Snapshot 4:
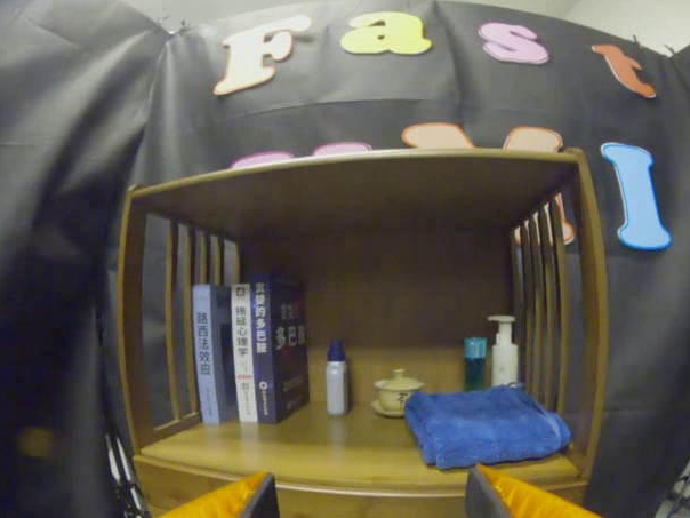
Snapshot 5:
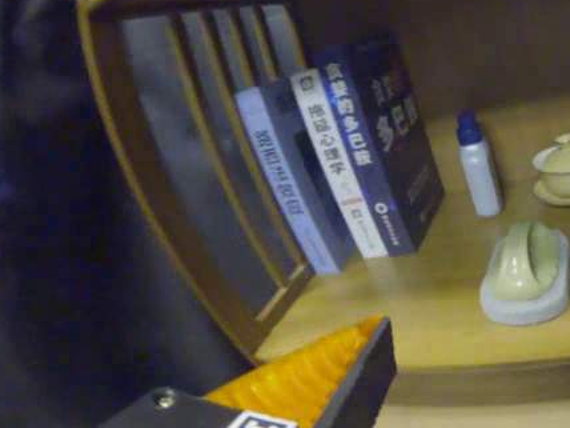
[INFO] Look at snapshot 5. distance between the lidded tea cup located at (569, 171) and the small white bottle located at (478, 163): 10.3 cm
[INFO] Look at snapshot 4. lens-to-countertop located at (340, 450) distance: 40.0 cm
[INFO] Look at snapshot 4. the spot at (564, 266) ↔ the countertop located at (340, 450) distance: 38.2 cm
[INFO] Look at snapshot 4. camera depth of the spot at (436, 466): 31.8 cm
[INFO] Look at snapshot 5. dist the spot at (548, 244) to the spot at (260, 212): 29.4 cm
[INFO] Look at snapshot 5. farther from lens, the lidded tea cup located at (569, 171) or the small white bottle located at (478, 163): the small white bottle
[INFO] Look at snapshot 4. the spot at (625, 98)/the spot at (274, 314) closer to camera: the spot at (274, 314)
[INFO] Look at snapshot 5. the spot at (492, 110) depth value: 49.8 cm
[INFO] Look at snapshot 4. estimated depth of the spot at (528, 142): 72.7 cm
